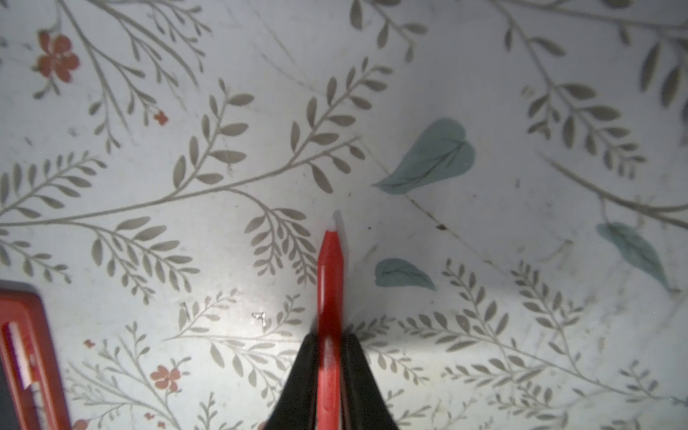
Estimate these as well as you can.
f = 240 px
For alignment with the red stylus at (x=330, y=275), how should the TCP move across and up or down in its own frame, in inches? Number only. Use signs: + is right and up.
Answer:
(-0.1, 1.2)
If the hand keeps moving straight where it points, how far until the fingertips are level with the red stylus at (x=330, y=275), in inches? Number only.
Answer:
0.2
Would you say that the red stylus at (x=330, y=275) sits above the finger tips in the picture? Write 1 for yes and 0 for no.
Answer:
1
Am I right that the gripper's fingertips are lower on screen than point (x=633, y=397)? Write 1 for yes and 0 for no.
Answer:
0
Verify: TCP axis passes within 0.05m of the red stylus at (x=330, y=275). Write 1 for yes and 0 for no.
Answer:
1
